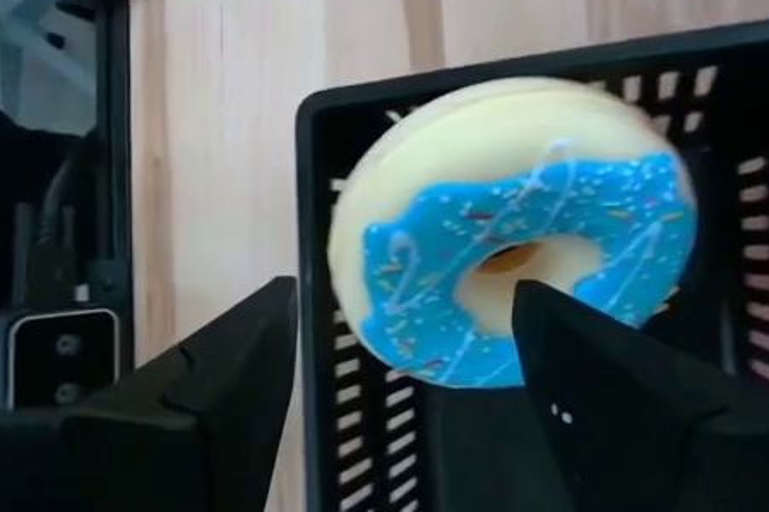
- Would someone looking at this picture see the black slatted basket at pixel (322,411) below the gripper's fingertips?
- Yes.
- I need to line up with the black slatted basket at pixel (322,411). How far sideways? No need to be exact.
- Approximately 2 cm left.
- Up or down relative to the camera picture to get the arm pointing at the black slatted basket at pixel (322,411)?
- It's down.
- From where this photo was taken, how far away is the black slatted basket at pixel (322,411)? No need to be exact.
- It's 14 cm away.
